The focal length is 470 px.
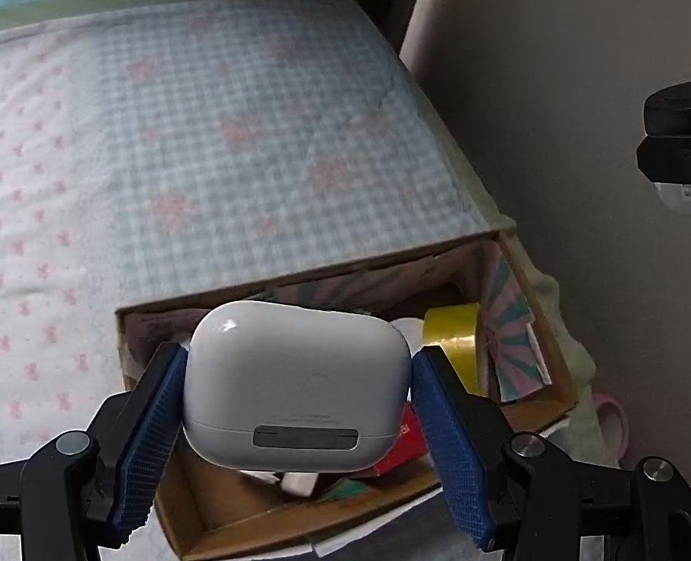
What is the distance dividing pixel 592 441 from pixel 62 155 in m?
0.639

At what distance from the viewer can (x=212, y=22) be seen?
557mm

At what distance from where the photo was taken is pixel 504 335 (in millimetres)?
405

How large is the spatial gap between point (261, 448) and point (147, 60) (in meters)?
0.556

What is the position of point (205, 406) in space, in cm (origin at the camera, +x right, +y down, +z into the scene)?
(-3.2, 3.0, 10.5)

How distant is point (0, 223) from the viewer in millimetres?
377

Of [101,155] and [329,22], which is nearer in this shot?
[101,155]

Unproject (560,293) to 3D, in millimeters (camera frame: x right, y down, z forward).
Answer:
(332, 25, 672)

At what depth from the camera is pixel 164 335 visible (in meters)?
0.318

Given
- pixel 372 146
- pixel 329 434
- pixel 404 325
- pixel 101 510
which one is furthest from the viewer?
pixel 372 146

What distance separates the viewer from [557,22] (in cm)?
51.5

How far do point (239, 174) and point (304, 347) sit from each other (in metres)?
0.391

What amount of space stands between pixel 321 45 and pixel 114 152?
1.047 ft

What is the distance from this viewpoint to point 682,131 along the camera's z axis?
130 millimetres

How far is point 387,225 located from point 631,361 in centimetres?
41.1

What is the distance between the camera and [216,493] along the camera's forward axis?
1.093 ft

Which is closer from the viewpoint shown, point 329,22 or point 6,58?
point 6,58

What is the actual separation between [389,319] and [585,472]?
36.0cm

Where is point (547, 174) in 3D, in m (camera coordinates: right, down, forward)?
(0.300, -0.150, 0.635)

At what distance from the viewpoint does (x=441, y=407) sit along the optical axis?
9.8 centimetres

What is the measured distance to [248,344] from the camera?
0.348 ft

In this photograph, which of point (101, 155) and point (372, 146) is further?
point (372, 146)

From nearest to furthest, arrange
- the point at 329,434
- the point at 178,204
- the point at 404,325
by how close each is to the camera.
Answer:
1. the point at 329,434
2. the point at 404,325
3. the point at 178,204
